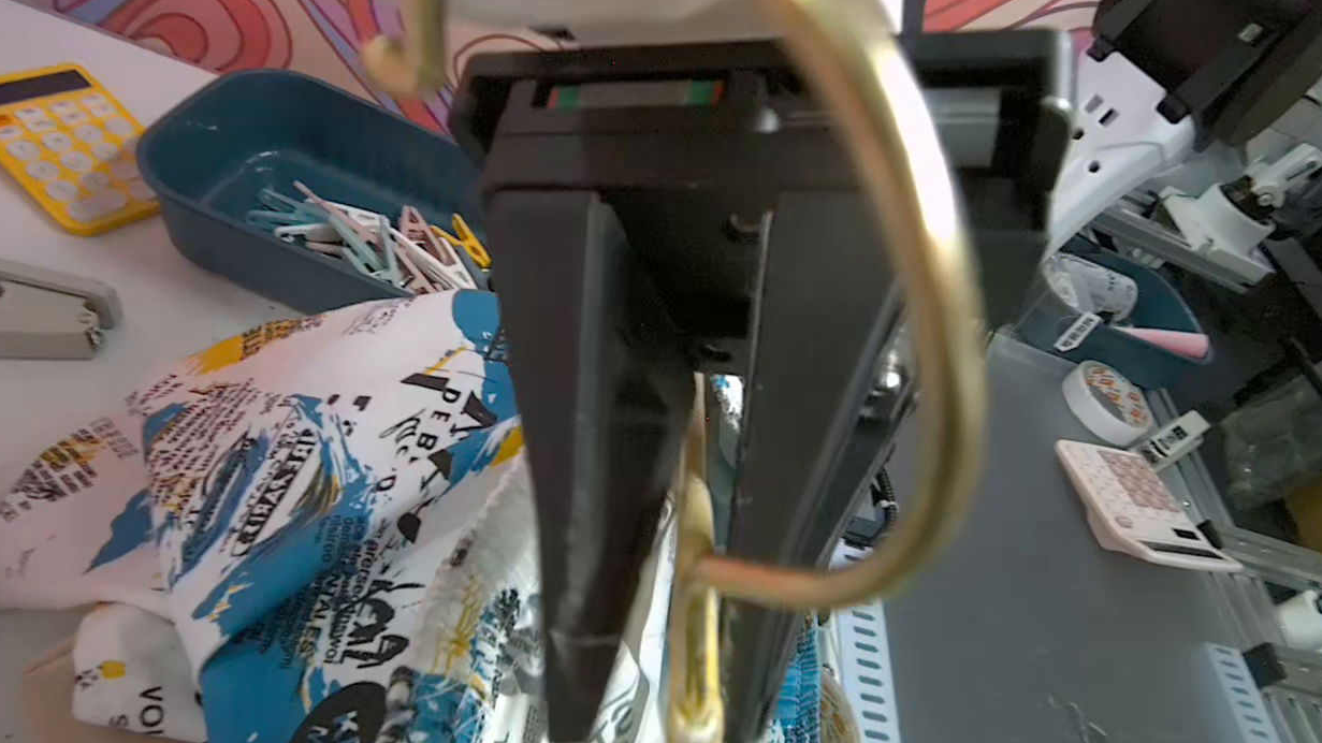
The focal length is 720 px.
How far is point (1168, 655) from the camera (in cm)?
60.0
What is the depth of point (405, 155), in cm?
57.6
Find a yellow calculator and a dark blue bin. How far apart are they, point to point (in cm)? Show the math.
Yellow calculator: at (56, 129), depth ≈ 49.5 cm
Dark blue bin: at (271, 129), depth ≈ 55.5 cm
Difference across the image ≈ 11.6 cm
Depth difference = 55.5 - 49.5 = 6.0 cm
Straight-line distance = sqrt(difference across the image^2 + depth difference^2) = sqrt(11.6^2 + 6.0^2) = 13.1 cm
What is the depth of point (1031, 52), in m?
0.11
